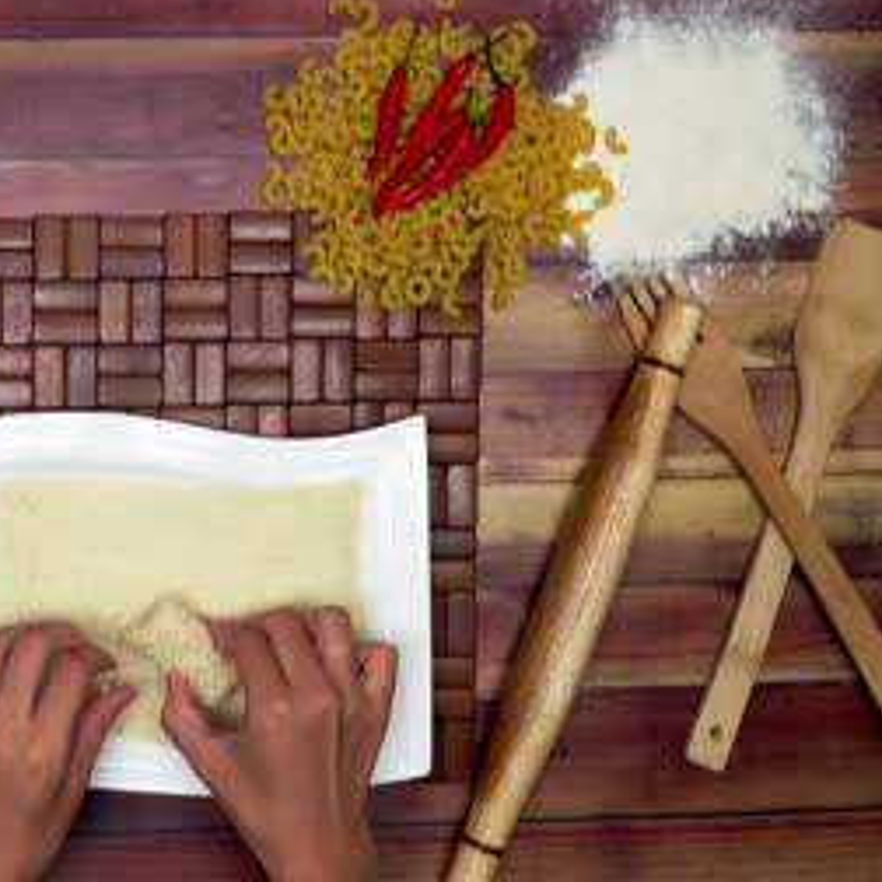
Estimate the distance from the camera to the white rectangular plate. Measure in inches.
approx. 42.3 in

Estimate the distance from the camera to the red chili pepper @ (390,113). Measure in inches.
approx. 41.8 in

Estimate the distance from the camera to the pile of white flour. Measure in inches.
approx. 42.9 in

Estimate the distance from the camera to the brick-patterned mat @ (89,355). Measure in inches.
approx. 42.5 in

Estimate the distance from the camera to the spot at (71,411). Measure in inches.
approx. 42.5 in

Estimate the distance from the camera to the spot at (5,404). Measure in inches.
approx. 42.4 in

